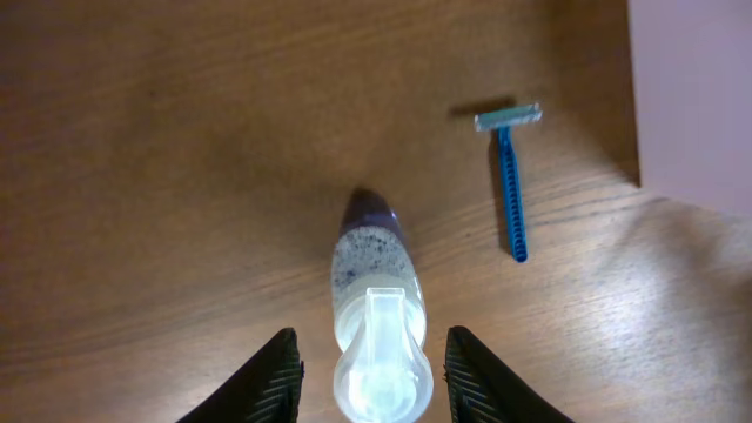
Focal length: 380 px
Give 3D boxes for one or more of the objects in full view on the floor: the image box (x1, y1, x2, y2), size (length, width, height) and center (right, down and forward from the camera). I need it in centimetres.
1. blue razor: [475, 103, 542, 263]; [11.1, 4.1, 1.8]; [9.2, -1.7, 27.3] cm

